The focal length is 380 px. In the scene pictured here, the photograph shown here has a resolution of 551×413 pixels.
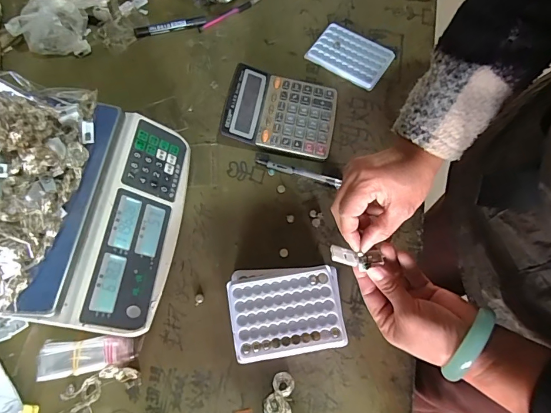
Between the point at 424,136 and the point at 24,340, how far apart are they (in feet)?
1.728

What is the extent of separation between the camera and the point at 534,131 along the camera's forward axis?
334 millimetres

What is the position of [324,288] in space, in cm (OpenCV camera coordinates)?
(5.8, 9.9, 46.6)

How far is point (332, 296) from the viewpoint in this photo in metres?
0.465

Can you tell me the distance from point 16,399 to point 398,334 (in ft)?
1.456

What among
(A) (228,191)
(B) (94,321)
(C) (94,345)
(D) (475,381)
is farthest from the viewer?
(A) (228,191)

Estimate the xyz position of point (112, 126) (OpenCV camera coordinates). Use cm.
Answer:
(-20.8, -10.2, 46.3)

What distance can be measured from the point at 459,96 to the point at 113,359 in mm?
474

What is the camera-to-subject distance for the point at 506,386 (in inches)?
13.07

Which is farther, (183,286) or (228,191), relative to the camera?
(228,191)

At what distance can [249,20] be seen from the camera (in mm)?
668

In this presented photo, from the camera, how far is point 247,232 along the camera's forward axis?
0.530 m

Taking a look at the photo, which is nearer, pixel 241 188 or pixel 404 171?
pixel 404 171

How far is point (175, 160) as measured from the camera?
52.0 centimetres

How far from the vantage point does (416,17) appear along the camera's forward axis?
0.681 metres

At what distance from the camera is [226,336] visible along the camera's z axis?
0.481 meters

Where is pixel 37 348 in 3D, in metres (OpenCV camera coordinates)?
(-0.299, 0.177, 0.461)

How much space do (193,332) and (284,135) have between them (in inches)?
12.01

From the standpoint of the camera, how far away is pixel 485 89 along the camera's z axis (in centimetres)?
36.4

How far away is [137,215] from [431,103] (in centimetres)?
36.0

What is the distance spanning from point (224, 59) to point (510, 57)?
0.432m

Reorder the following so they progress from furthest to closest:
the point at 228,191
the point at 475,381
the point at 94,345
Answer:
the point at 228,191
the point at 94,345
the point at 475,381

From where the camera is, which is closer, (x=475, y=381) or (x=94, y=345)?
(x=475, y=381)
